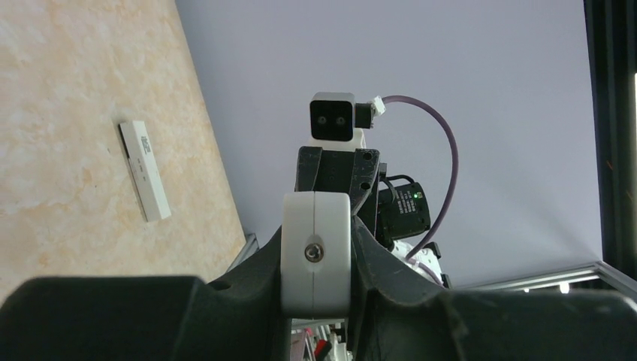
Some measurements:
1. If the screw seen at <315, 252> were shoved sideways into the flat white strip, which side of the screw seen at <315, 252> would take the hit, right or left, as the camera sees it?
a. right
b. left
b
2. Under the rule 'ignore the screw seen at <315, 252> unless it is the farther of it and the flat white strip from the lens', is the screw seen at <315, 252> ignored?
a. no
b. yes
b
3. If someone accidentally deleted half the image and the flat white strip survived, which half went, right or left?
a. right
b. left
a
